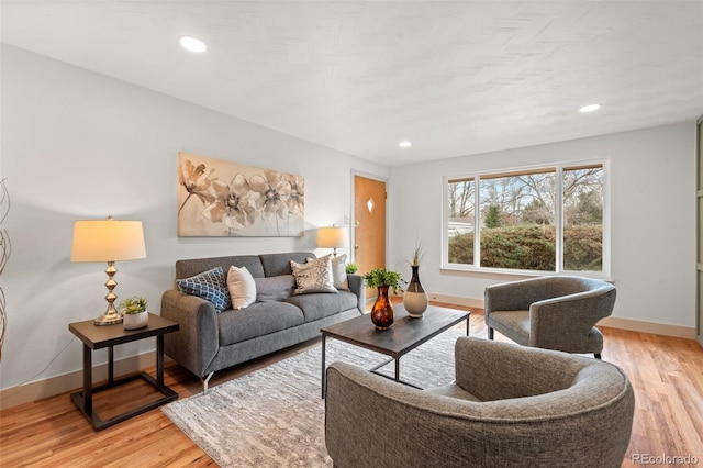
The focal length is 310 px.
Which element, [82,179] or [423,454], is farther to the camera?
[82,179]

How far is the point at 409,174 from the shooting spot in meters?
5.37

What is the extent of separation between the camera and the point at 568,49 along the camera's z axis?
2021 mm

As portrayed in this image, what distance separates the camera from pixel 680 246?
3.38 metres

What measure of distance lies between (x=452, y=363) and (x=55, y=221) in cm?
324

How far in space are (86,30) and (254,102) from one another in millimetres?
1222

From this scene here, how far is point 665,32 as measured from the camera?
1.86 meters

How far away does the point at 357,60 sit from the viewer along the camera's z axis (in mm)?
2162

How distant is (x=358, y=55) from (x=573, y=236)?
363cm

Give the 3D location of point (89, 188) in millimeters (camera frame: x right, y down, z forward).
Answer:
(-1956, -340, 2340)

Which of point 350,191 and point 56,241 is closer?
point 56,241

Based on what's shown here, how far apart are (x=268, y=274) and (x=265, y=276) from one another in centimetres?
5

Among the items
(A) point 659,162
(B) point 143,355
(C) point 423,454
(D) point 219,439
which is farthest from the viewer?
(A) point 659,162

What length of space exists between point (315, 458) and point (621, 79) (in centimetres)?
334

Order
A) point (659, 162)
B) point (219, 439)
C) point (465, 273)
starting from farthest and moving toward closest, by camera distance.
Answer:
1. point (465, 273)
2. point (659, 162)
3. point (219, 439)

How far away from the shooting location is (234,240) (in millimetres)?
3277

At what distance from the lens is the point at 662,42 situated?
195 centimetres

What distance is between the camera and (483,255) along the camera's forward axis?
186 inches

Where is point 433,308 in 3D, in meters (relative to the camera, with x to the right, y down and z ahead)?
(0.72, 0.65, 2.74)

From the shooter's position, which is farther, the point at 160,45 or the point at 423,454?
the point at 160,45

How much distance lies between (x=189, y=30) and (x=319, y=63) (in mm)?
808

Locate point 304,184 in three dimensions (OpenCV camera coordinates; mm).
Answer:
(-598, -640, 4016)

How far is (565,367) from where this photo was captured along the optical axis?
42.4 inches
